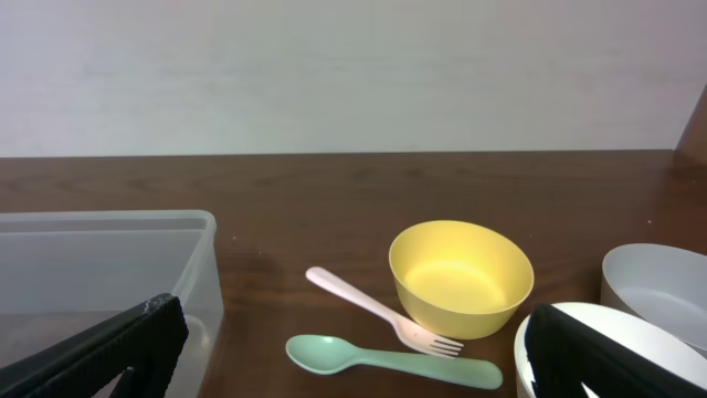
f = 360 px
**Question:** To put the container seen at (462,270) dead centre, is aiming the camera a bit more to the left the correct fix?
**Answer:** No

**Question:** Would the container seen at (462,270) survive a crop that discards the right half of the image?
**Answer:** No

